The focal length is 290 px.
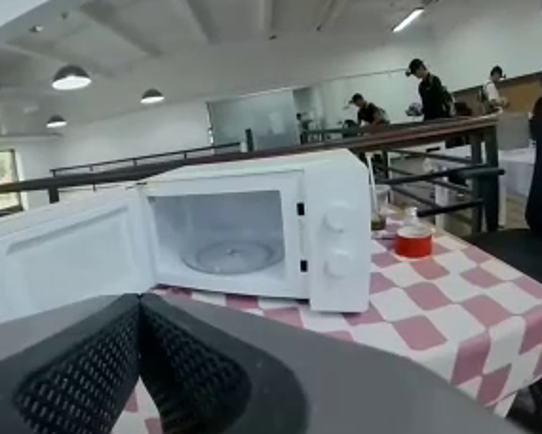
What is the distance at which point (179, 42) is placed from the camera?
16.634ft

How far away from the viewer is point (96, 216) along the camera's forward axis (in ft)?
1.49

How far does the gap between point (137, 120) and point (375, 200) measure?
19.215 ft

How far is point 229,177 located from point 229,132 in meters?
6.08

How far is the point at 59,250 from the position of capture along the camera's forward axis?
0.39 metres

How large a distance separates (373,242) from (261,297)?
380 millimetres

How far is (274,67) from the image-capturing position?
5.73 m

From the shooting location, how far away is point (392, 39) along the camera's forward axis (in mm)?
5602

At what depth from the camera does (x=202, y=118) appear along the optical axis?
5.68 metres

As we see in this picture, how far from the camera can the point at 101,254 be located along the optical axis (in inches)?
18.95

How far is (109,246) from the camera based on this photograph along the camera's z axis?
1.629 ft

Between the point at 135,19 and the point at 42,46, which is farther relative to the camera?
the point at 135,19

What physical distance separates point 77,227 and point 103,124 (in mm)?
6290

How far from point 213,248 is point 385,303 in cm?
39.8

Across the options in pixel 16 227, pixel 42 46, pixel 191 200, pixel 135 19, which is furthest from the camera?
pixel 135 19

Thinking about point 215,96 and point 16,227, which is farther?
point 215,96

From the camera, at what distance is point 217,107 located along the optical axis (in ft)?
19.98

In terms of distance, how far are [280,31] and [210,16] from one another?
1.72 m

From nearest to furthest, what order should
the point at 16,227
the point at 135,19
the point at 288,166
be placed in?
the point at 16,227, the point at 288,166, the point at 135,19

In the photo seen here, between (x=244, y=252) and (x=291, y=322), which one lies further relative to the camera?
(x=244, y=252)

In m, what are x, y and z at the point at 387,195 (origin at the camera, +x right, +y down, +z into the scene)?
(0.353, -0.056, 0.934)

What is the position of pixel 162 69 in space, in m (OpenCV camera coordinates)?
(-2.205, -3.237, 5.471)

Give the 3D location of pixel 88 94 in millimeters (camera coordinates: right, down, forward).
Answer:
(-3936, -2692, 5086)
